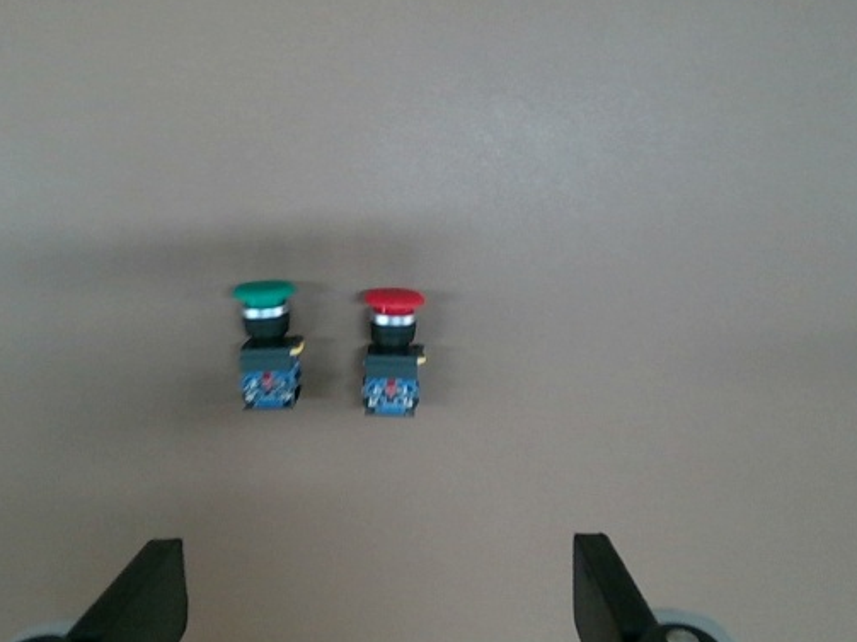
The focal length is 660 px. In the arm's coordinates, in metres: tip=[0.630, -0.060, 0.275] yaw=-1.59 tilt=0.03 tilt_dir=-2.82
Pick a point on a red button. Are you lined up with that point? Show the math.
Red button: at (394, 346)
Going straight down, the gripper lands at: (397, 343)
Error right in the picture ≈ -0.002 m
Error up in the picture ≈ -0.003 m
Picture right, in the arm's axes = (cos(yaw), sin(yaw)) = (cos(-1.59), sin(-1.59)) = (-0.019, -1.000)
Picture up, in the arm's axes = (-sin(yaw), cos(yaw)) = (1.000, -0.019)
Move = error right * picture right + error up * picture up = -0.002 * (-0.019, -1.000) + (-0.003) * (1.000, -0.019) = (-0.003, 0.002) m
Goal = tip + move = (0.630, -0.060) + (-0.003, 0.002) = (0.627, -0.058) m
Length of the move = sqrt((-0.003)^2 + 0.002^2) = 0.004 m
Lined up (within 0.02 m)? 0.004 < 0.02, so yes
